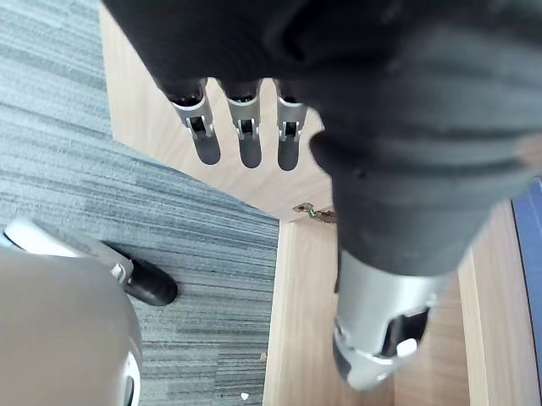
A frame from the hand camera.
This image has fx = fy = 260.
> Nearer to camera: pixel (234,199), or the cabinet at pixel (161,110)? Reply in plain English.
Depth-wise, of pixel (234,199) and the cabinet at pixel (161,110), the nearer is the cabinet at pixel (161,110).
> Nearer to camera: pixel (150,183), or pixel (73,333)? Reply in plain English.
Depth-wise, of pixel (150,183) and pixel (73,333), the nearer is pixel (73,333).
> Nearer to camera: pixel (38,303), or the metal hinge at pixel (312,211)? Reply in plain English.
Depth-wise, of pixel (38,303) and the metal hinge at pixel (312,211), the nearer is pixel (38,303).
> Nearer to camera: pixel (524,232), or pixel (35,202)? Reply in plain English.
Depth-wise, of pixel (524,232) and pixel (35,202), the nearer is pixel (524,232).
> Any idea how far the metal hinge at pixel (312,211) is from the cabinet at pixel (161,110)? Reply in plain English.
The metal hinge at pixel (312,211) and the cabinet at pixel (161,110) are 34.7 centimeters apart.
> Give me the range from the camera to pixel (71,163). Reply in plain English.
Pixel (71,163) lies at roughly 52.6 centimeters from the camera.
